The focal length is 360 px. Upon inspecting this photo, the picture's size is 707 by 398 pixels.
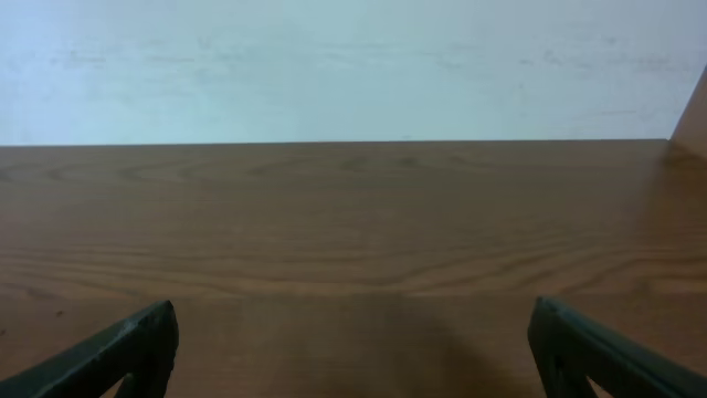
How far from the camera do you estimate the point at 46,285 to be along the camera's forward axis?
32.8cm

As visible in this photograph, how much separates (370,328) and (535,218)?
247 mm

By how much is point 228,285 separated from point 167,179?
0.244 meters

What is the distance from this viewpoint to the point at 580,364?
0.242 ft

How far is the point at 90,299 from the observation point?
1.030ft

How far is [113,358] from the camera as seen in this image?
0.237 ft

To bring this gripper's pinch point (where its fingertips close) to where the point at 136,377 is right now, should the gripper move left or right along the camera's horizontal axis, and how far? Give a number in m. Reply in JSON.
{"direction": "left", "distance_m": 0.050}

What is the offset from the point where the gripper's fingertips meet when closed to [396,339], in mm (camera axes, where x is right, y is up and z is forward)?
(36, -76, 183)

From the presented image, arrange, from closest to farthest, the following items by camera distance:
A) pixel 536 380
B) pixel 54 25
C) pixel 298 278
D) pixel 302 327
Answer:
1. pixel 536 380
2. pixel 302 327
3. pixel 298 278
4. pixel 54 25

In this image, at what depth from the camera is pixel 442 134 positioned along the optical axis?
58.9cm

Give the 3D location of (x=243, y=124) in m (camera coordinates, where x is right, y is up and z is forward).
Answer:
(-0.173, 0.118, 0.580)

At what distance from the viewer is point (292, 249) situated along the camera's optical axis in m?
0.370

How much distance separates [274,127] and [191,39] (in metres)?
0.171

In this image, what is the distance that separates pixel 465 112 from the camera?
569mm

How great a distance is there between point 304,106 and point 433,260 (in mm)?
332

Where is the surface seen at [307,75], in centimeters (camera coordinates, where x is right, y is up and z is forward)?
(-6.4, 18.3, 54.0)

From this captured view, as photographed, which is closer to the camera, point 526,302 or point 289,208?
point 526,302

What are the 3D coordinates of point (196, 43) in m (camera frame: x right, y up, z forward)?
(-0.224, 0.224, 0.518)

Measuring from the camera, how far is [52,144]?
60.4 centimetres

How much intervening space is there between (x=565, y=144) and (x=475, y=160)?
176 millimetres

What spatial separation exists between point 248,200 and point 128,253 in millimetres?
140

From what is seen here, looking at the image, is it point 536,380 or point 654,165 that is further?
point 654,165

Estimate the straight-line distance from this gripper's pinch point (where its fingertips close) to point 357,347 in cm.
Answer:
19.5

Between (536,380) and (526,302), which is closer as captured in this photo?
(536,380)

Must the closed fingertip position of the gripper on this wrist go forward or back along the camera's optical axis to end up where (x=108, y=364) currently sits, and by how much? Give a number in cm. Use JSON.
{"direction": "back", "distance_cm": 2.4}

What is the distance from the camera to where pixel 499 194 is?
1.501 feet

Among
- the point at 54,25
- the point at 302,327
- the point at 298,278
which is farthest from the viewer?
the point at 54,25
